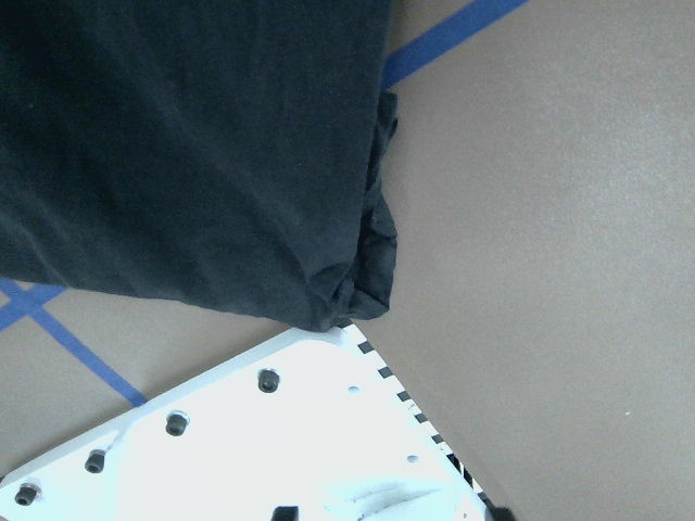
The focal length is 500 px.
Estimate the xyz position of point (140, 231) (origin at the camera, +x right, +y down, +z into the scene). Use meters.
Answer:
(-0.099, -0.013, 0.239)

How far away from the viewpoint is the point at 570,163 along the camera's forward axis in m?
0.23

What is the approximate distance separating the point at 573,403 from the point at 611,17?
210mm

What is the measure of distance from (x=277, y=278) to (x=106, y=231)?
0.08 m

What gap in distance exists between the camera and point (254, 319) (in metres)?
0.28

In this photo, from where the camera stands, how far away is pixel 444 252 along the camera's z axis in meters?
0.26

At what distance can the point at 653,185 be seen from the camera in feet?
0.76

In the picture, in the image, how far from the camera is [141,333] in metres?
0.29

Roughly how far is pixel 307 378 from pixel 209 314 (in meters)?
0.07

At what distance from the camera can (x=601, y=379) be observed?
11.38 inches

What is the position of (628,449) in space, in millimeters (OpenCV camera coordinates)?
(176, 120, 315)

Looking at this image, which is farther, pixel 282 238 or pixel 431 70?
pixel 282 238

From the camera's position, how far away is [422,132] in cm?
22.4

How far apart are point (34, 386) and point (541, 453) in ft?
1.05

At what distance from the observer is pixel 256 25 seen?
7.41 inches

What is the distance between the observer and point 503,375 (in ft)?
0.96

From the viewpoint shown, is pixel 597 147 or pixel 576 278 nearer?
pixel 597 147

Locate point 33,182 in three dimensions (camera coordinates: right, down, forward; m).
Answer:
(-0.139, -0.033, 0.220)

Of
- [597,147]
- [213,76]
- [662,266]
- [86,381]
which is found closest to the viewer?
[213,76]

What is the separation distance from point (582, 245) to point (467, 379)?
4.01 inches

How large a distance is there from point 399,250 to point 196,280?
0.342 ft

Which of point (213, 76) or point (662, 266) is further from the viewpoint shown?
point (662, 266)

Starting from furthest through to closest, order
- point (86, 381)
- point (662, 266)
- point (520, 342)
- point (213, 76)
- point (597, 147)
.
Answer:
point (86, 381) → point (520, 342) → point (662, 266) → point (597, 147) → point (213, 76)
